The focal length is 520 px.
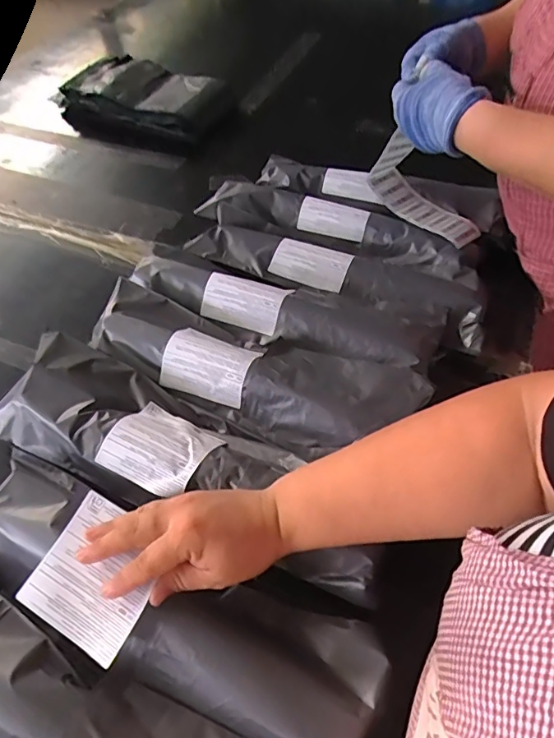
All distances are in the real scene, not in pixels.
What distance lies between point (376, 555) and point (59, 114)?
1047 millimetres

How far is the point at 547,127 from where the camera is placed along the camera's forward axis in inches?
19.90

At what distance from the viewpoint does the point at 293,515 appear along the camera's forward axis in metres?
0.395

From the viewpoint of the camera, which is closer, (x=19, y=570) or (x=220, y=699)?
(x=220, y=699)

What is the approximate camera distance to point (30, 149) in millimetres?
923

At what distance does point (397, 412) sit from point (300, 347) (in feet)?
0.473

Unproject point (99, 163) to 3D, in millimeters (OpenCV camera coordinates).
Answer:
(-310, -358, 902)

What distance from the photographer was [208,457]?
487mm

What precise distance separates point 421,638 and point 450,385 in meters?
0.295

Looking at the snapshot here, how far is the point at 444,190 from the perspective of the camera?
0.760 meters

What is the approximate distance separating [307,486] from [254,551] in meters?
0.063

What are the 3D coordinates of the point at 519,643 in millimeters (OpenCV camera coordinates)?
(108, 122, 229)

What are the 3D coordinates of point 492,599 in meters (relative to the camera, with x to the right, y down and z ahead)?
(0.106, 0.114, 0.254)

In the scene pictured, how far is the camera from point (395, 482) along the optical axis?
1.226 feet

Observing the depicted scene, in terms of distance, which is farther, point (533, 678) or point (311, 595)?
point (311, 595)

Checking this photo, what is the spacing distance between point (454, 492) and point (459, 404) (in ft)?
0.209

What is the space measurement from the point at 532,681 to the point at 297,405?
333mm

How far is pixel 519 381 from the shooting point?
371mm

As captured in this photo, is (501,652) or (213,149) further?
(213,149)

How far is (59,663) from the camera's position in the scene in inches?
15.61

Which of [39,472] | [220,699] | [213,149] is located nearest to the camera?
[220,699]

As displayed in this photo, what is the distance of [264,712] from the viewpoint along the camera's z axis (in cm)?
37.1

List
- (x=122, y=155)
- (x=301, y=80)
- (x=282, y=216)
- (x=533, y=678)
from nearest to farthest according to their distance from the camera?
(x=533, y=678), (x=282, y=216), (x=122, y=155), (x=301, y=80)
